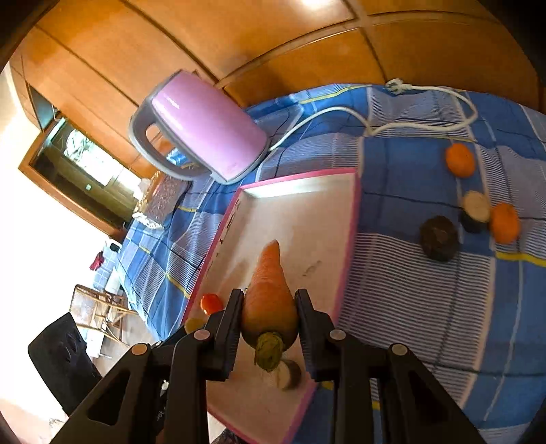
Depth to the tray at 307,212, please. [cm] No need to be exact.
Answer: It's 25 cm away.
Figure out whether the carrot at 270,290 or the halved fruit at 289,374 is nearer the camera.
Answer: The carrot is closer.
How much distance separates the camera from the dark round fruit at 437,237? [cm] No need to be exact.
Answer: About 14 cm from the camera.
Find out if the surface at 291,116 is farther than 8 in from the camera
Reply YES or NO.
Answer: YES
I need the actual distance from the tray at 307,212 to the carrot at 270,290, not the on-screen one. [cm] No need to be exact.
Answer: Best guess: 17 cm.
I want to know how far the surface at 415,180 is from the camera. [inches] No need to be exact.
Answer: It's roughly 7 in from the lens.
